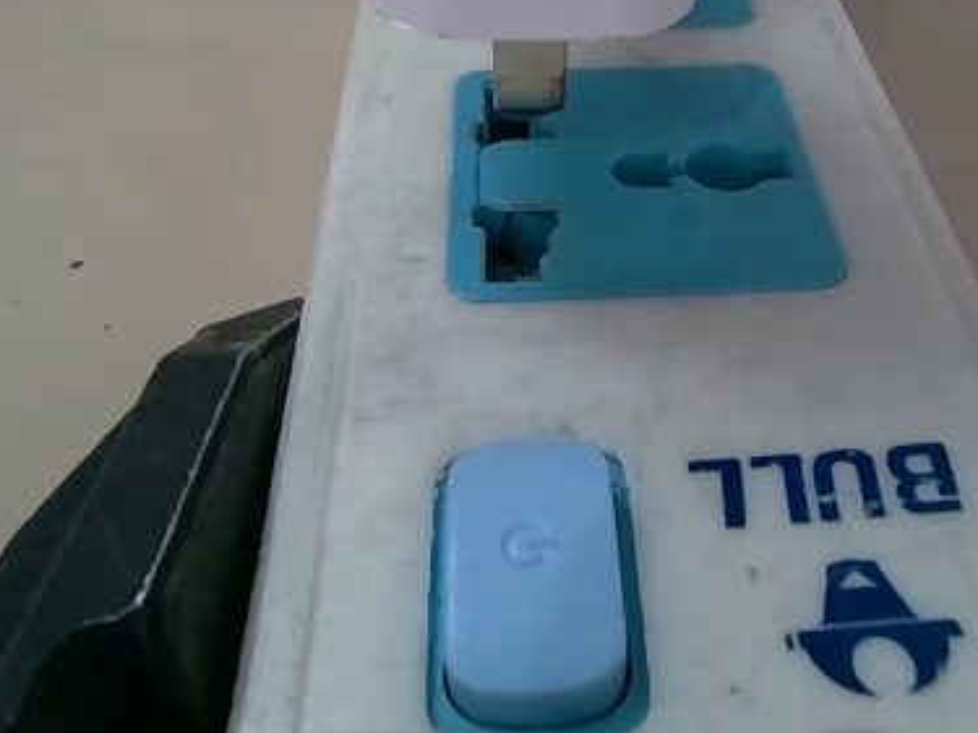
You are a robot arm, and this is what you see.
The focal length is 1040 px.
Edge to edge, the small blue switch at pixel x=525, y=536 spans 1.1 cm.
Lengthwise, the small blue switch at pixel x=525, y=536 comes in at around 1.8 cm.
Along the camera's viewing axis, the small blue switch at pixel x=525, y=536 is 6.7 cm out.
